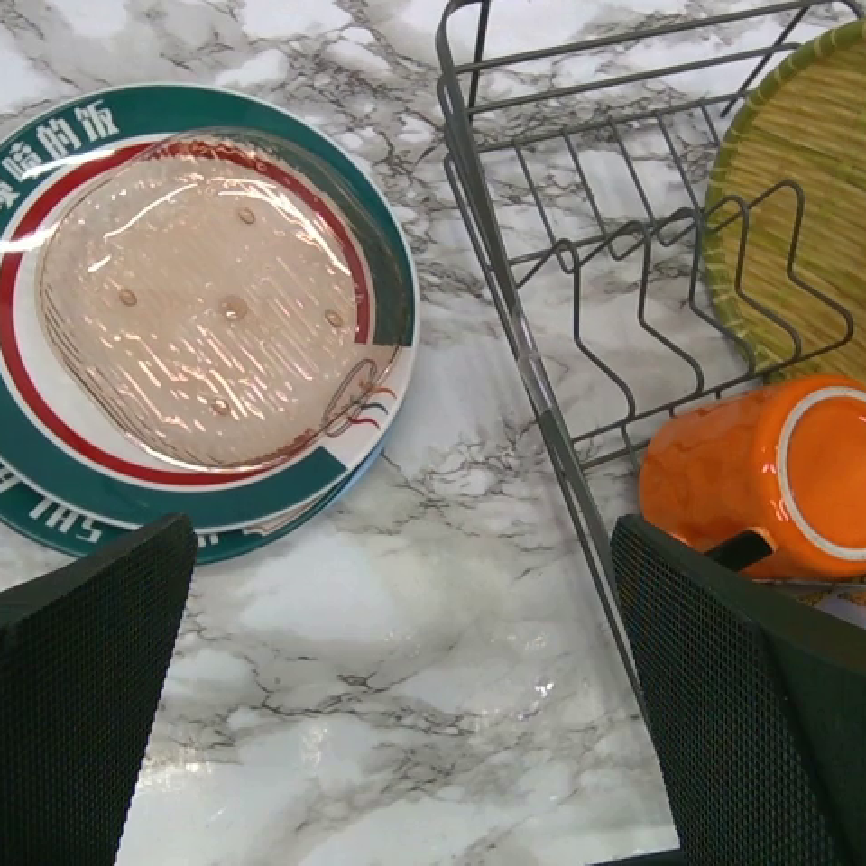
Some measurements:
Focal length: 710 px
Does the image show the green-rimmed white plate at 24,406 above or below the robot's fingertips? above
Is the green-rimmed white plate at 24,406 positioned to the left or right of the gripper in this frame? left
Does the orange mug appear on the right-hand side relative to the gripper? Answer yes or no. yes
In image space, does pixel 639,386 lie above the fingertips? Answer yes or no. yes
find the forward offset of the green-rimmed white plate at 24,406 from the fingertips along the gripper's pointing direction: roughly 11.5 cm
